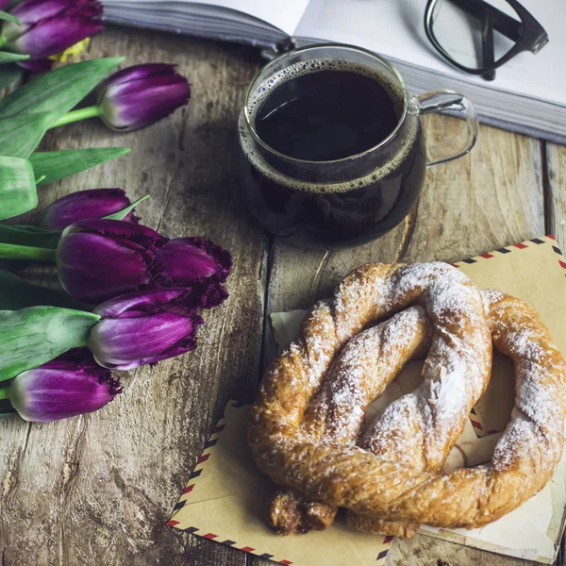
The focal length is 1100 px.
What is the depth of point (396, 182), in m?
0.527
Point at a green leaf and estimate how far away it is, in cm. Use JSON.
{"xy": [72, 161], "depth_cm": 57.4}
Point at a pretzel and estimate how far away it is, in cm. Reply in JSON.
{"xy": [351, 407], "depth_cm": 49.9}
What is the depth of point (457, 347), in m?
0.500
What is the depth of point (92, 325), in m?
0.512
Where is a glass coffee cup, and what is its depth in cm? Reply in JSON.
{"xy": [339, 145], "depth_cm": 52.2}
